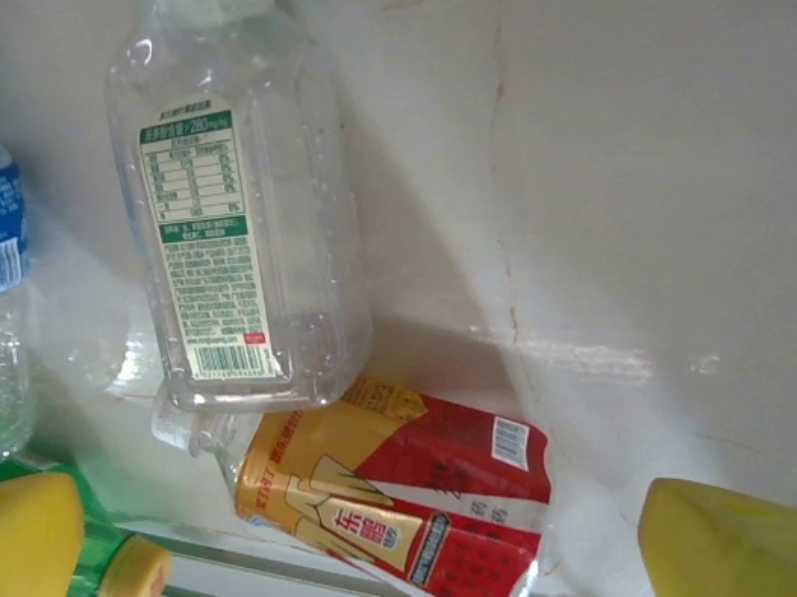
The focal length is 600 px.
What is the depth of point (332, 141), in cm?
17.3
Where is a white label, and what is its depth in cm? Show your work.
Position in the image: (190, 150)
Edge pixels: (183, 106), (228, 378)
Size in the image = √((228 - 183)² + (378 - 106)²) = 276 px
Real size ≈ 7.1 cm
Distance from the camera = focal length × real size / size in the image = 600 × 7.1 / 276 = 15.4 cm
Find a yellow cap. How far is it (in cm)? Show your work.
Position in the image: (135, 578)
Edge pixels: (108, 567), (159, 593)
Size in the image = √((159 - 108)² + (593 - 567)²) = 57 px
Real size ≈ 2.4 cm
Distance from the camera = focal length × real size / size in the image = 600 × 2.4 / 57 = 25.3 cm
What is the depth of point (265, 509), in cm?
18.0
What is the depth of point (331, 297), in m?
0.159
